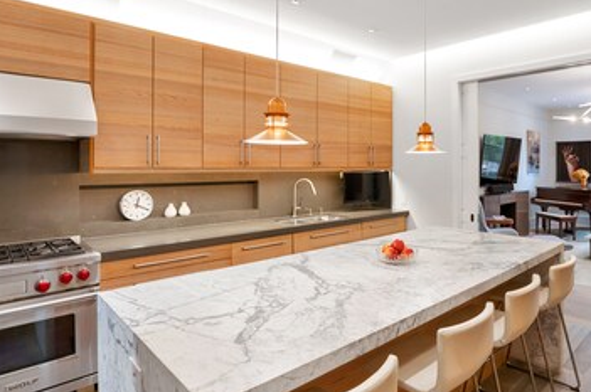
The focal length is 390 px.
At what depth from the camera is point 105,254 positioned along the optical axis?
8.87ft

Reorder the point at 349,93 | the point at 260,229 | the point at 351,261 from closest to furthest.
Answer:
the point at 351,261 < the point at 260,229 < the point at 349,93

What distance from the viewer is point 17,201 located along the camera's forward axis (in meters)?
2.95

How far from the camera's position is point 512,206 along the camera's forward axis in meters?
6.67

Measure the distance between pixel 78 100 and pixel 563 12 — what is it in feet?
12.2

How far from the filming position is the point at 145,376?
1.32 m

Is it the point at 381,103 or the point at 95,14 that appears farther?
the point at 381,103

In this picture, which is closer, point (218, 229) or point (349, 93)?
point (218, 229)

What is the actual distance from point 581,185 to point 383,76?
5.40m

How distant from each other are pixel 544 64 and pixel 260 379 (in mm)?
3539

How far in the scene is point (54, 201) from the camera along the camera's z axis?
3.07 meters

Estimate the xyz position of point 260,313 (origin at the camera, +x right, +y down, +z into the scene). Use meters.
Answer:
(-0.11, 0.42, 1.51)

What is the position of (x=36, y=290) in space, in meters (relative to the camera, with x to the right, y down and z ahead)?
(-1.37, 0.50, 2.49)

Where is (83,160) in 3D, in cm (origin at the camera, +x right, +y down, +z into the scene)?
(-140, -26, 297)

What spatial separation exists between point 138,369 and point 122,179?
220 centimetres

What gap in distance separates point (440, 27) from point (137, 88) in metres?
2.66

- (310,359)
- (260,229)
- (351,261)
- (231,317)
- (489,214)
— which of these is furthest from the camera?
(489,214)

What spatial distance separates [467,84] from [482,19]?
86 centimetres

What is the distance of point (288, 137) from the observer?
6.81ft

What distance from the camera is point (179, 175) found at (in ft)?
11.6

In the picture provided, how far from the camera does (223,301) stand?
165 cm

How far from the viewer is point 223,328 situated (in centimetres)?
139

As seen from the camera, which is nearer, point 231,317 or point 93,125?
point 231,317
